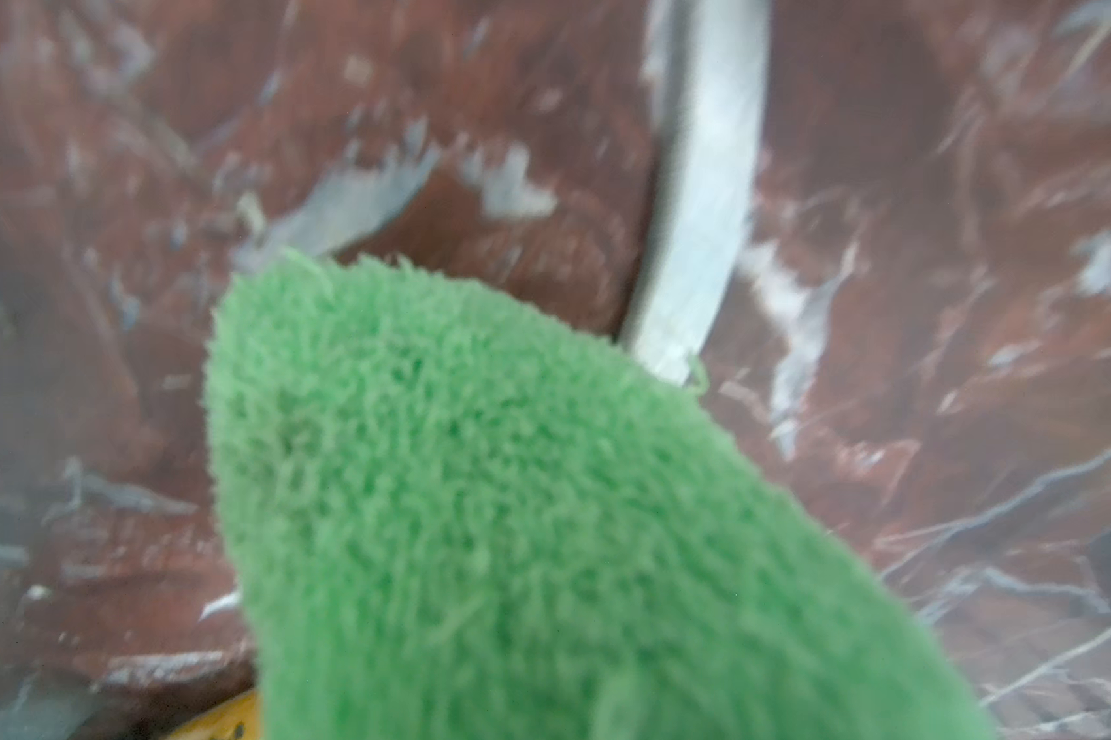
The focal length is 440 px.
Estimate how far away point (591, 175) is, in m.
0.066
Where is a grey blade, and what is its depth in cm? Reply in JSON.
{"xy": [698, 205], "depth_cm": 6.9}
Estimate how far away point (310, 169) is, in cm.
6.3
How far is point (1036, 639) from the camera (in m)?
0.150
